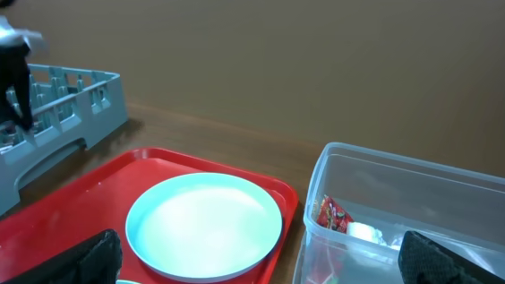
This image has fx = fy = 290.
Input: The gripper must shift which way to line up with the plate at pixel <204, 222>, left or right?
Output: Left!
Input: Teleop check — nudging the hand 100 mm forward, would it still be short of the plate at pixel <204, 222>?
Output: yes
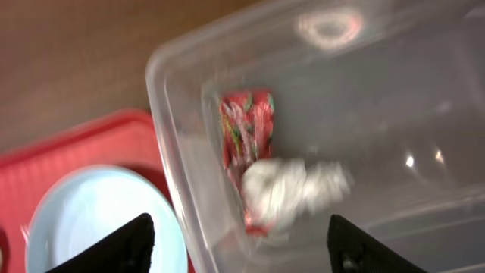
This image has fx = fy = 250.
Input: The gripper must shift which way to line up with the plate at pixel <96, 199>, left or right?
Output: Left!
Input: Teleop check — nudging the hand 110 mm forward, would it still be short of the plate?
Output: yes
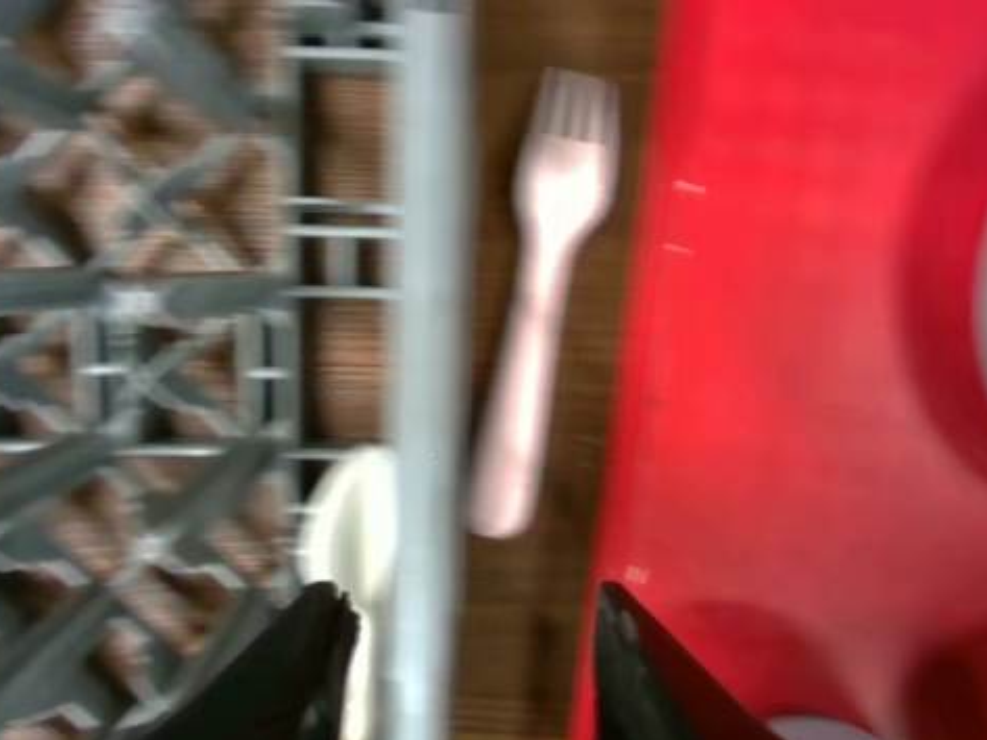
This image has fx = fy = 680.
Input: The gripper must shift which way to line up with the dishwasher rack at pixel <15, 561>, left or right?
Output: Left!
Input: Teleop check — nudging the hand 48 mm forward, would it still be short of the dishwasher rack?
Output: yes
